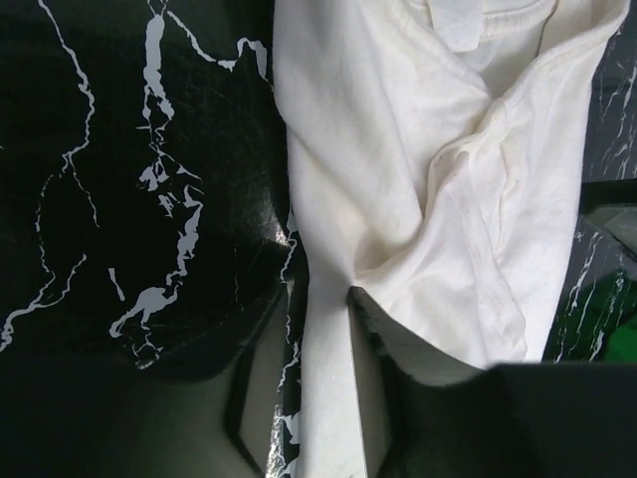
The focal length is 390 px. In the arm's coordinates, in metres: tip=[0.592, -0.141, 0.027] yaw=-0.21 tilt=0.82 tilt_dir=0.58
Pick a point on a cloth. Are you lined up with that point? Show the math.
Cloth: at (434, 153)
Going straight down, the gripper lands at: (310, 290)
Error right in the picture ≈ 0.064 m
Error up in the picture ≈ 0.049 m
Picture right, in the arm's axes = (cos(yaw), sin(yaw)) = (cos(-0.21), sin(-0.21)) = (0.978, -0.208)
Picture up, in the arm's axes = (-sin(yaw), cos(yaw)) = (0.208, 0.978)
Move = error right × picture right + error up × picture up = 0.064 × (0.978, -0.208) + 0.049 × (0.208, 0.978) = (0.073, 0.035) m
Target = tip + move = (0.592, -0.141) + (0.073, 0.035) = (0.665, -0.106) m
Length of the move = √(0.073² + 0.035²) = 0.081 m
Lined up (within 0.02 m)? 0.081 ≥ 0.02, so no
